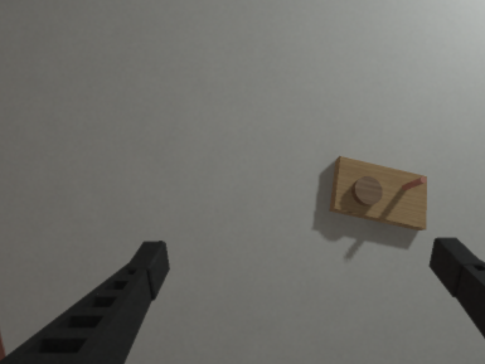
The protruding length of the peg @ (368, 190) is 0.7 cm.
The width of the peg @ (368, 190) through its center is 2.3 cm.
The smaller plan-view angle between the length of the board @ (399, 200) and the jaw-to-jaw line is 11°.
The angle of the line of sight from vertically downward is 15°.
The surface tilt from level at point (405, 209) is 0°.
